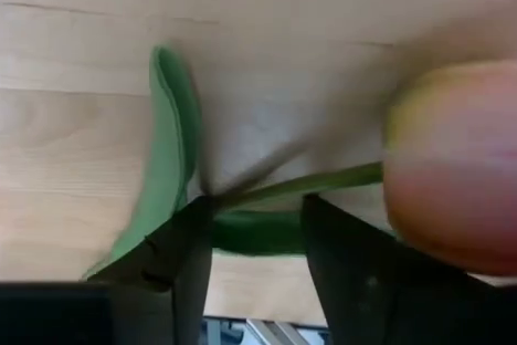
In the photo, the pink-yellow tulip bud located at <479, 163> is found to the right of the gripper.
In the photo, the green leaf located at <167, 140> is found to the left of the gripper.
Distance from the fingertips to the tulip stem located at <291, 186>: 1.5 cm.
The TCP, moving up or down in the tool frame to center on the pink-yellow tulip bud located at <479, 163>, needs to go 3.1 cm up.
